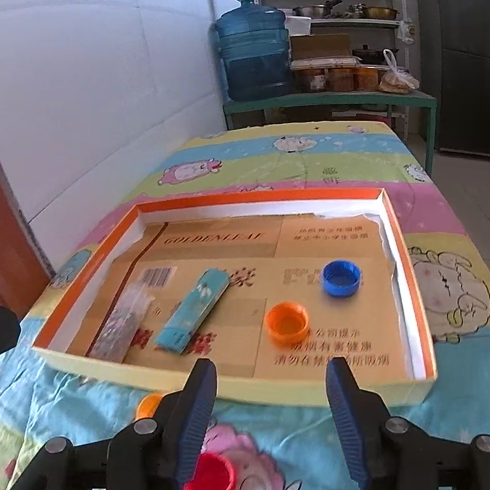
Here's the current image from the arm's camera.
> Which side of the red cap at (x=209, y=477) needs a block so the orange cap at (x=287, y=322) can't slide sideways into it, right or left, from the camera's view?
right
> If a depth map placed the red cap at (x=209, y=477) at the distance where the blue cap at (x=341, y=277) really is, would the mapped distance for the red cap at (x=209, y=477) be too low or too high?
too high
> A hand reaching in from which edge of the photo is less likely to knock the cartoon-print cloth at (x=455, y=296), right or left?
left
> Which side edge of the image is the teal lighter not nearer to than the blue cap at (x=341, y=277), right or left?
right
> Under the rule 'ignore the orange cap at (x=287, y=322) unless it is the farther of it and the red cap at (x=209, y=477) from the lens', is the orange cap at (x=287, y=322) ignored?
no
> Would the orange-rimmed shallow box at (x=424, y=352) appear on the left or right if this photo were shown mirrored?
left
